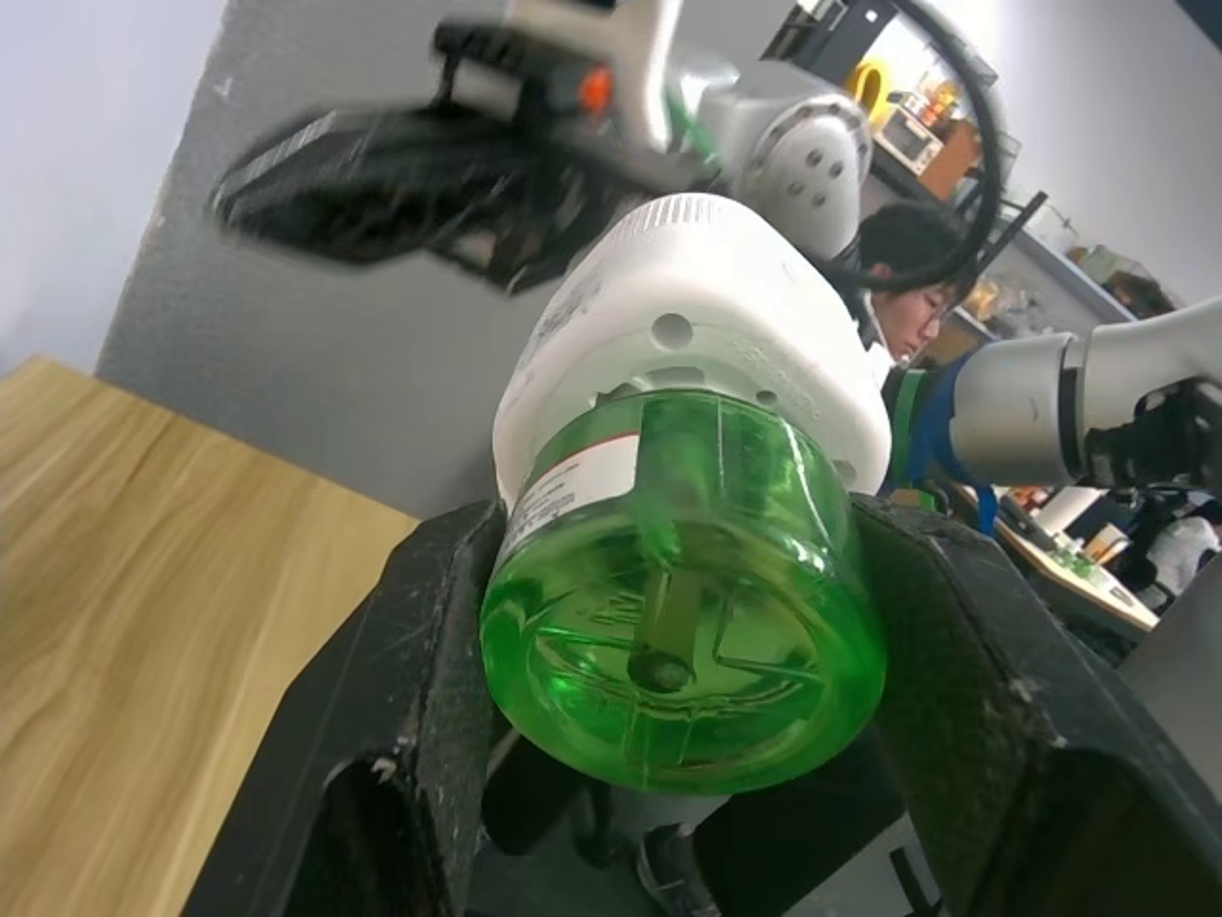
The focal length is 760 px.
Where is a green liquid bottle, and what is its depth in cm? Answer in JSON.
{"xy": [680, 631], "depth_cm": 7.8}
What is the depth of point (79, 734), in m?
0.30
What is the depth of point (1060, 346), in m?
0.30
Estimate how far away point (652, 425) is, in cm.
8.6
